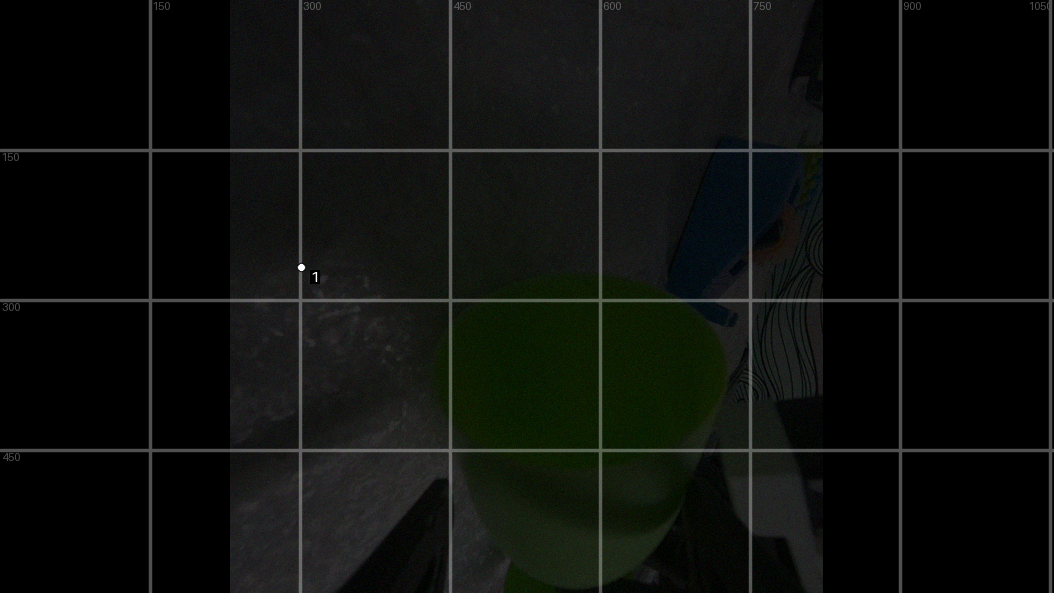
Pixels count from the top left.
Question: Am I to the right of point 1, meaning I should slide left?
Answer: Yes.

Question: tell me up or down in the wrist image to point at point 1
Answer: Up.

